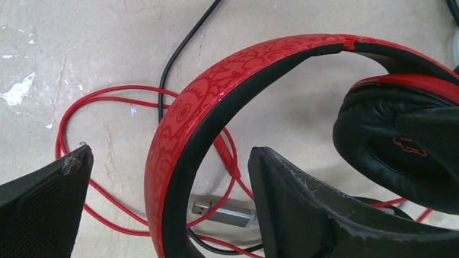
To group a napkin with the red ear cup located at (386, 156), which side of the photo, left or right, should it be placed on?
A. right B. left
A
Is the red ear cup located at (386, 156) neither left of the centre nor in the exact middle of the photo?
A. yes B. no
A
